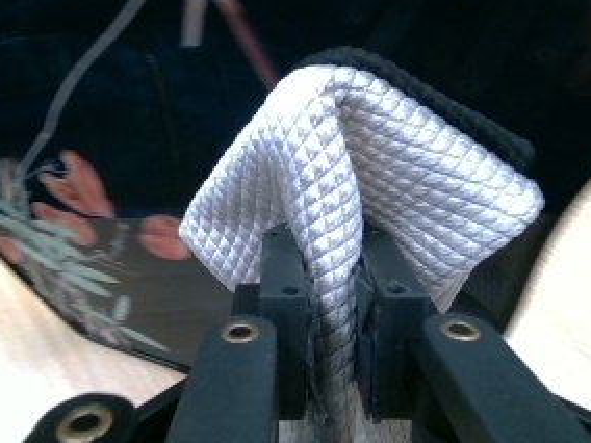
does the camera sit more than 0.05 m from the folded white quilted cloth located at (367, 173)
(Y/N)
Y
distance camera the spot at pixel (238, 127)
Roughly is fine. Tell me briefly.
It's 0.09 m away.
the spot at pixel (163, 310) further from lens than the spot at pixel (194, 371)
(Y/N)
Y
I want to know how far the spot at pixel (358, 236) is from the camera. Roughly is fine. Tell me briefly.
Around 0.09 m.
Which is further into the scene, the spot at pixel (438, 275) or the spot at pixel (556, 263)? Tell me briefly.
I think the spot at pixel (556, 263).
